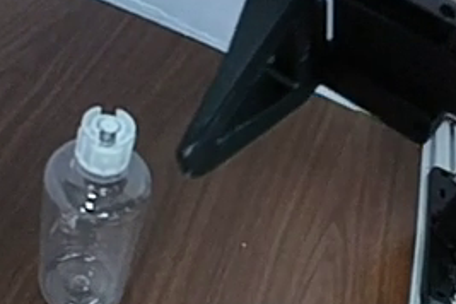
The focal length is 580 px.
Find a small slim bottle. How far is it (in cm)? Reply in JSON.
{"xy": [96, 176], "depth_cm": 31.7}
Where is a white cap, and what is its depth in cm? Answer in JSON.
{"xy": [106, 134], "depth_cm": 30.8}
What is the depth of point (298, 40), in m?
0.20
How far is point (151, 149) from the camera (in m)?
0.56
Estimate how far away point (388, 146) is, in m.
0.69
